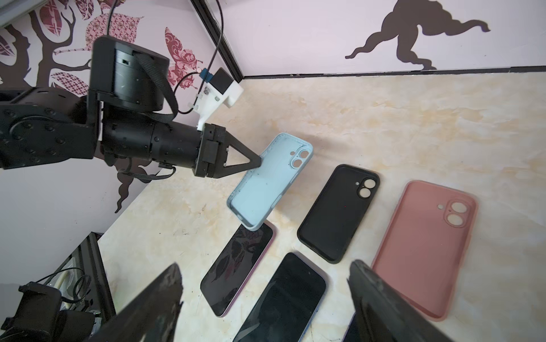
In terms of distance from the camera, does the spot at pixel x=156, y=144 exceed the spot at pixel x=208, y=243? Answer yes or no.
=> no
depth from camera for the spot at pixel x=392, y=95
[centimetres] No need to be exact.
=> 40 cm
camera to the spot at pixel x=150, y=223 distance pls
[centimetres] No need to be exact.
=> 49 cm
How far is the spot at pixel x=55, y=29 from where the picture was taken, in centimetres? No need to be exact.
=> 46 cm
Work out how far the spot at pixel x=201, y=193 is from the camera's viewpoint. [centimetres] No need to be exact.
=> 48 cm
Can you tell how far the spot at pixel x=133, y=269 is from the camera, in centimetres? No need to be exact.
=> 43 cm
